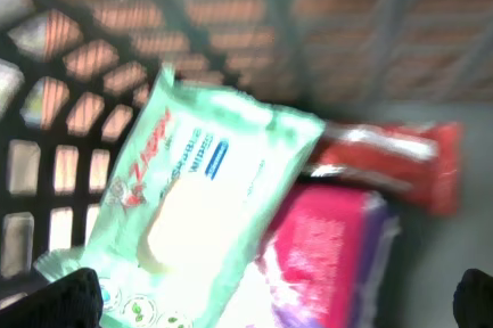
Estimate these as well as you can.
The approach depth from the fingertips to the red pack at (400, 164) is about 12 cm.
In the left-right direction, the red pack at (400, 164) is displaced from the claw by 7 cm right.
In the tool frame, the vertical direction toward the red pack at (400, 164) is down.
